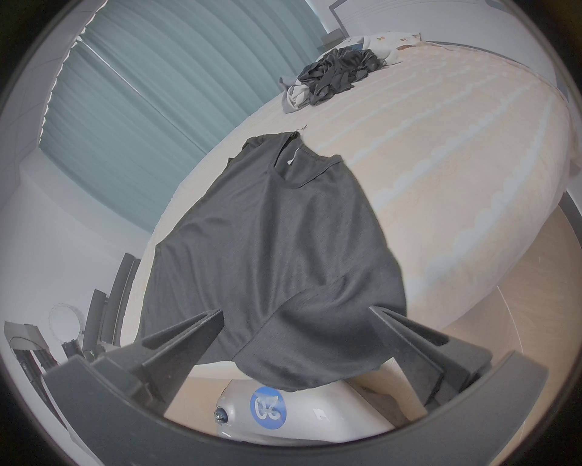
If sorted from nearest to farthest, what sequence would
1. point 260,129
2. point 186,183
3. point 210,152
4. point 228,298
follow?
point 228,298 < point 260,129 < point 186,183 < point 210,152

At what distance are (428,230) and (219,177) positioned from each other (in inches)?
18.37

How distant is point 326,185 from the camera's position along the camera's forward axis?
0.591ft

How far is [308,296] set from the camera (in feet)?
0.402

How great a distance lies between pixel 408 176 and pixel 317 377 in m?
0.199

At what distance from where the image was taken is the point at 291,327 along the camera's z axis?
0.386ft

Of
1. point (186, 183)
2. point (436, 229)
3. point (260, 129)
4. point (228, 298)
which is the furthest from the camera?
point (186, 183)

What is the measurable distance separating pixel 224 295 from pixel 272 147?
1.001 ft

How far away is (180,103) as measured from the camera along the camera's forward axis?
102.1 centimetres

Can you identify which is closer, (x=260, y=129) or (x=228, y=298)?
(x=228, y=298)

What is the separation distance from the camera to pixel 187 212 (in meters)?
0.454

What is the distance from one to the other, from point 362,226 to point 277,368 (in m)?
0.149

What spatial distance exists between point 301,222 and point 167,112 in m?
1.873

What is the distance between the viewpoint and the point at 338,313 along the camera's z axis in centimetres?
10.6

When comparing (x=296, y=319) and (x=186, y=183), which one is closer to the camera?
(x=296, y=319)

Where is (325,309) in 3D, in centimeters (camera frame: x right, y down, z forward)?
(2.6, 5.9, 11.1)

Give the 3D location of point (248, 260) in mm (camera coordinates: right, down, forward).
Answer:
(-51, 33, 182)

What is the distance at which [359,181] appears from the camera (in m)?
0.158

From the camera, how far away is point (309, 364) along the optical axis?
0.344 feet

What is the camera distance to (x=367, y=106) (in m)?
0.229

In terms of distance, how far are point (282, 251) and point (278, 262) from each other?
12 millimetres

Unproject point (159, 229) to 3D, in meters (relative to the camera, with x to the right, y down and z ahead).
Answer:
(-0.790, -0.018, 0.779)

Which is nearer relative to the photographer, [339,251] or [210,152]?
[339,251]
